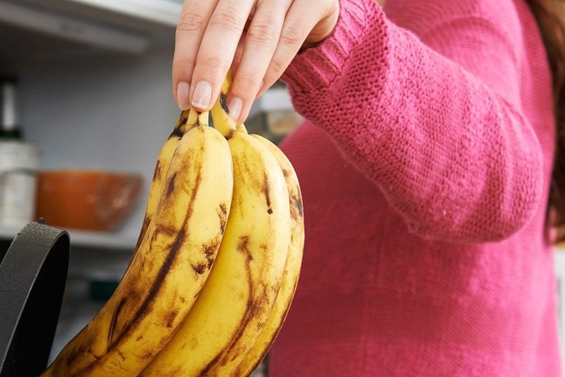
What length does the orange bowl at 85,198 have, in meters? Format: JSON
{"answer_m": 0.170}
distance from camera to the bunch of bananas at 188,287, in meters? Format: JSON
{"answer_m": 0.794}
Tell me which of the sweater sleeve at 427,116 and the orange bowl at 85,198 sits nearer to the lens. Format: JSON
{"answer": "sweater sleeve"}
Not the length, the width: how wide is the sweater sleeve at 427,116, in meters? Format: JSON
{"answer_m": 0.158}
Could you tell me how far apart the sweater cuff at 332,45 and the orange bowl at 85,198 really are, in meters? Format: JSON
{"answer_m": 1.381}
When you look at this photo, can you tell me which of the two, the sweater cuff at 332,45 or the banana with brown spots at 221,294, is positioned farther away from the camera that took it? Format: JSON
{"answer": "sweater cuff"}
